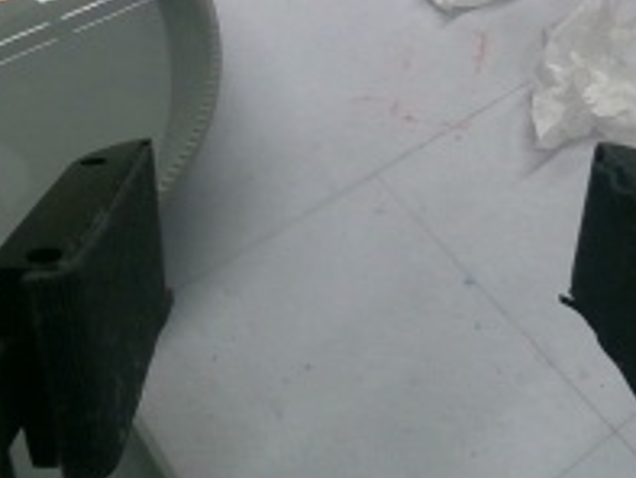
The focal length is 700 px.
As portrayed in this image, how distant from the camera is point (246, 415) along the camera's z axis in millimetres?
165

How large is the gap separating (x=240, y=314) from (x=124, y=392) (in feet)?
0.286

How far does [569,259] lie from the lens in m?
0.185

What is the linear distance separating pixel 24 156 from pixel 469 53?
0.141m

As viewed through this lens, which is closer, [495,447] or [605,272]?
[605,272]

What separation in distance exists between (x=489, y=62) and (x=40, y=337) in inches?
7.14

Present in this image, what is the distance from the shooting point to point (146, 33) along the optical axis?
9.11 inches

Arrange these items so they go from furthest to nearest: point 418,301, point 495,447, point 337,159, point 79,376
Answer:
point 337,159 > point 418,301 > point 495,447 > point 79,376

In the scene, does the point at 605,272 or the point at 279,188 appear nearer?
the point at 605,272

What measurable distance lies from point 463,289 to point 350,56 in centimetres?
8.9

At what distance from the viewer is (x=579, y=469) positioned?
0.513ft

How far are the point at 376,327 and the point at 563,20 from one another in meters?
0.113

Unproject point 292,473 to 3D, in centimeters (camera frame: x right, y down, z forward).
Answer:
(-0.6, 5.3, 15.8)

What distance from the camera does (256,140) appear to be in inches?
8.26

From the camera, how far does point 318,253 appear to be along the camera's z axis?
0.189 metres

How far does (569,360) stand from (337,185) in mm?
78

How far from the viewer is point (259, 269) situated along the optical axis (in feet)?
0.611

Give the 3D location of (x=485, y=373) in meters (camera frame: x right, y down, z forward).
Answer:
(0.041, 0.033, 0.169)

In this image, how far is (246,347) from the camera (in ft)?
0.573

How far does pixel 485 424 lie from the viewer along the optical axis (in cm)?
16.3

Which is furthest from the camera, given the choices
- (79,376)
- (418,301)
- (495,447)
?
(418,301)

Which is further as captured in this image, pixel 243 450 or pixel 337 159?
pixel 337 159

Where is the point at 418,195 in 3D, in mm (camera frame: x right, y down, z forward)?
(28, -12, 198)
